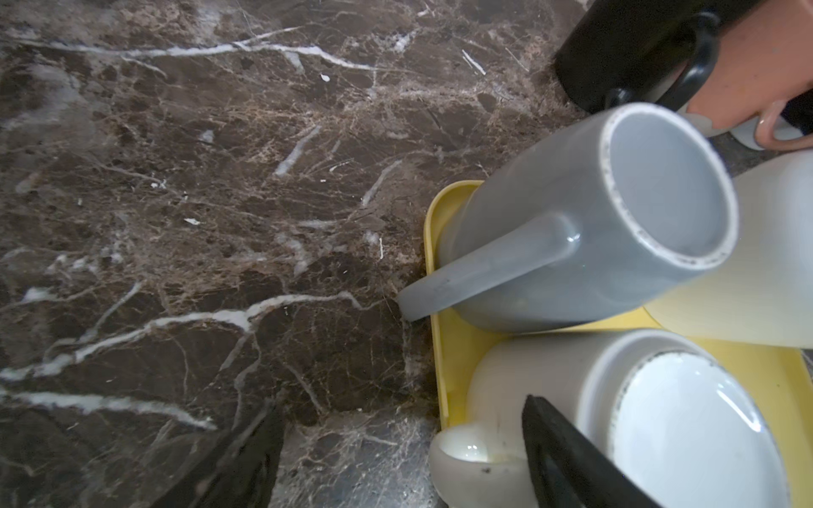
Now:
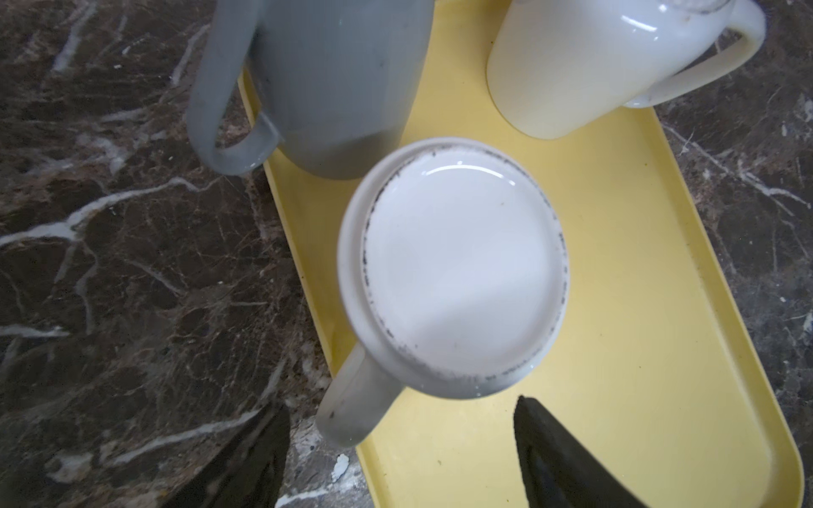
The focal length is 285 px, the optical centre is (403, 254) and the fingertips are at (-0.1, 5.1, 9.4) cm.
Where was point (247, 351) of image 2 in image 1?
[368, 496]
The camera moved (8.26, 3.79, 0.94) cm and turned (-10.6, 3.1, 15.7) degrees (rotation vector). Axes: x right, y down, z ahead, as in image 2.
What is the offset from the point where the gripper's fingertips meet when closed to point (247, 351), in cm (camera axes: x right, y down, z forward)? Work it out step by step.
Same point in image 1: (368, 496)
Lens distortion: small
Without the rotation = (368, 496) rotated by (10.6, -3.1, -15.7) degrees = (410, 420)
Shift in x = 410 - 247 = 163 px
Pixels from centre = 410 - 403 = 7 px
Depth = (focal length * move right - pixels from centre * move ahead) / shift = (285 * 8.26 - 7 * 0.94) / 163 = (2354.1 - 6.58) / 163 = 2347.52 / 163 = 14.4 cm
Right of the camera ~ -7.9 cm
Down from the camera ~ 4.6 cm
From the fingertips = (right, down, depth) - fingertips = (-7.9, 4.6, 14.4) - (-0.1, 5.1, 9.4) = (-7.8, -0.5, 5.0) cm
Between the fingers? no
